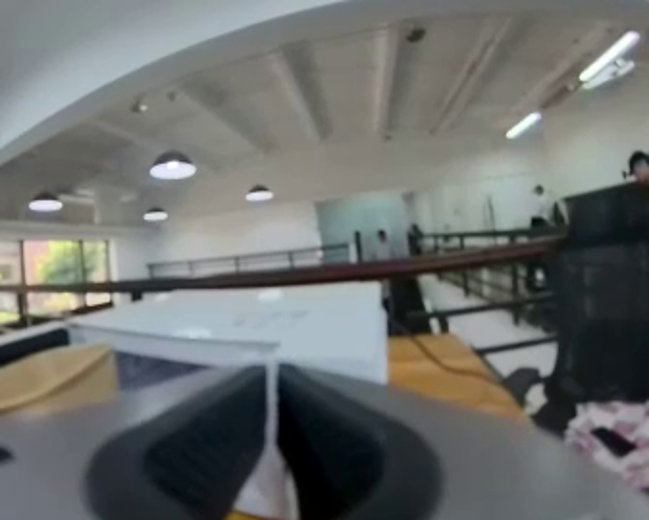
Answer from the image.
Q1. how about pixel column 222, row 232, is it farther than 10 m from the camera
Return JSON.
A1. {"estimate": false}

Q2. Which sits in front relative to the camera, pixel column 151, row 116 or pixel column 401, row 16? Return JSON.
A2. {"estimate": "pixel column 401, row 16"}

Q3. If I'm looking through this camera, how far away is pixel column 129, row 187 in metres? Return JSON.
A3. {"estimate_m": 4.83}

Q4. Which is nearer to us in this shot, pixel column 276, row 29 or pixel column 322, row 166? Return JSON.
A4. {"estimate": "pixel column 276, row 29"}

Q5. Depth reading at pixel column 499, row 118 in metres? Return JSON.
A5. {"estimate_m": 5.08}

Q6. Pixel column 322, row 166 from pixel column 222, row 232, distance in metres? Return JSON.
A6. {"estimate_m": 2.45}

